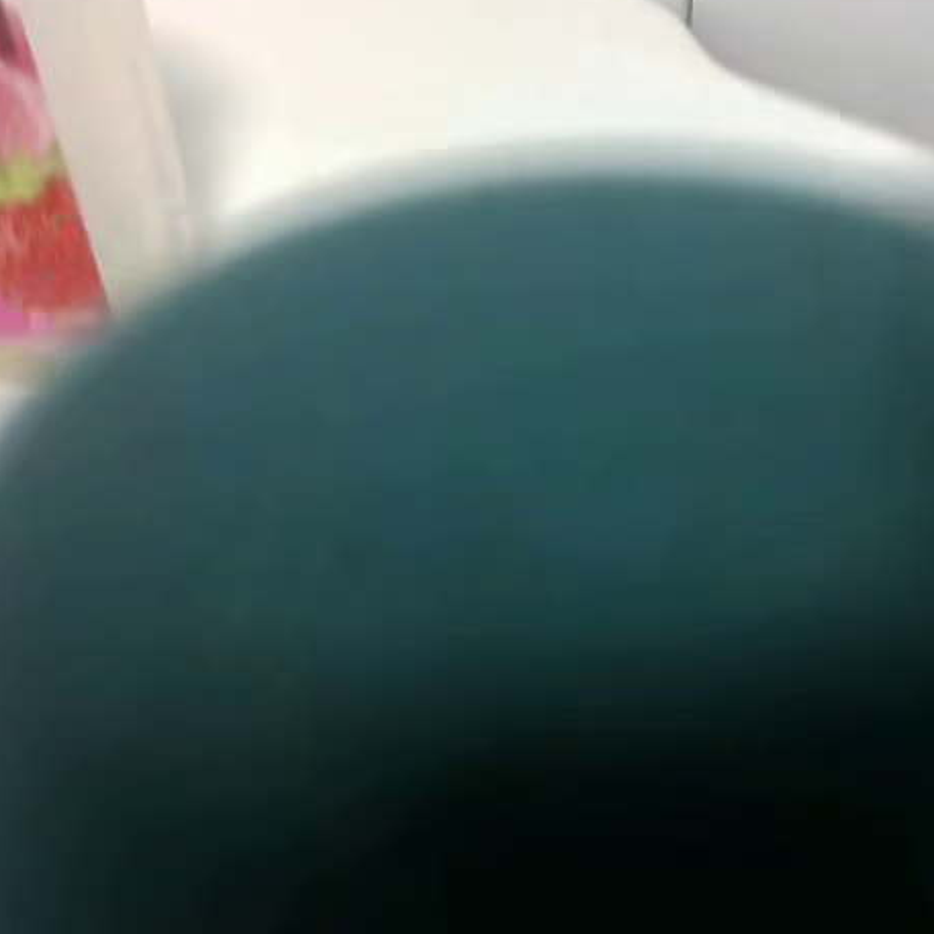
Horizontally, the bottle @ <54, 176> is offset from the gripper to the left.
From where the picture was taken, the bottle @ <54, 176> is about nine inches away.
